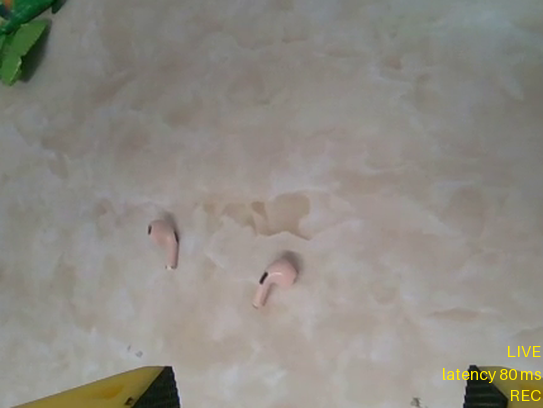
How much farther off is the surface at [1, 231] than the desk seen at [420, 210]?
Depth difference is 16.8 cm.
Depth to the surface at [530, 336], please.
I'd estimate 21.6 cm.
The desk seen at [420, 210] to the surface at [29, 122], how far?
Estimated: 34.6 cm.
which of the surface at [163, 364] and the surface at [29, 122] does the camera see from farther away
The surface at [29, 122].
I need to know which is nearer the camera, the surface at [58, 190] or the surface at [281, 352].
The nearer one is the surface at [281, 352].
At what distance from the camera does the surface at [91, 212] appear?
About 37.6 cm.
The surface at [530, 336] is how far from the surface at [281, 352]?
Roughly 12.9 cm in a straight line.
